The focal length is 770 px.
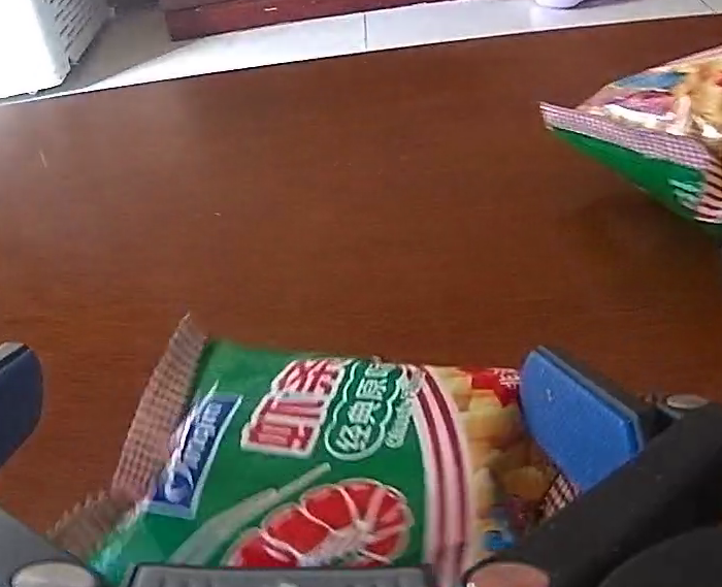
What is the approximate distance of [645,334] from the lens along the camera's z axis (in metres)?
0.252

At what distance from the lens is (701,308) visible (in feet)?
0.835

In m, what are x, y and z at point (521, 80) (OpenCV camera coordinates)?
(0.089, -0.114, 0.404)

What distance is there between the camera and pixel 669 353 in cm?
24.2

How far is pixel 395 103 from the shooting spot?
406 mm

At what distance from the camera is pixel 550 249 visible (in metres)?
0.295

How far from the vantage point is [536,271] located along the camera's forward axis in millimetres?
286

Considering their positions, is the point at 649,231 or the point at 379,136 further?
the point at 379,136

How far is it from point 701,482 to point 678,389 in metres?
0.158

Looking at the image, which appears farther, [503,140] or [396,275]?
[503,140]

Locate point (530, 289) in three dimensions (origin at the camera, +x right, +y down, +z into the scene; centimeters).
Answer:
(6.2, -0.1, 27.9)

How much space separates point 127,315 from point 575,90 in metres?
0.254

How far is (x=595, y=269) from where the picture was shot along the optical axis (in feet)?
0.923

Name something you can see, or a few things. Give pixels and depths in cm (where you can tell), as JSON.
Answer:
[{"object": "green shrimp-chip snack bag", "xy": [335, 470]}, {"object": "brown table", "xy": [243, 198], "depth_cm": 35.6}]

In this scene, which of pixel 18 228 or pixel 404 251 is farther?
pixel 18 228

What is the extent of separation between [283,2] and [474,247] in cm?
167.6

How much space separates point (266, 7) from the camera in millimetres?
1817

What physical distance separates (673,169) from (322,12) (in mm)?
1715
